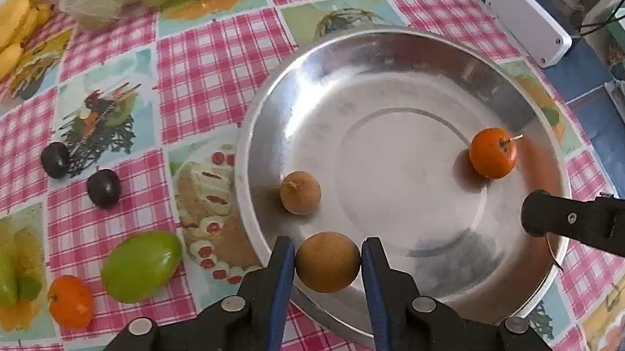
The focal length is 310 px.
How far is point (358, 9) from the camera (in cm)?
28.9
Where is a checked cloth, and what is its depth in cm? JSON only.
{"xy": [198, 60], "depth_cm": 24.9}
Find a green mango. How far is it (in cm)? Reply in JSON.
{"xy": [142, 265], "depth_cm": 14.9}
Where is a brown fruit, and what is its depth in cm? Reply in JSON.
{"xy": [328, 261], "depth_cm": 11.1}
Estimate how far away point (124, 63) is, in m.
0.245
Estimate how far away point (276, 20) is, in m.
0.274
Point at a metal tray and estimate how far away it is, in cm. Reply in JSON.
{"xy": [268, 101], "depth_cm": 19.8}
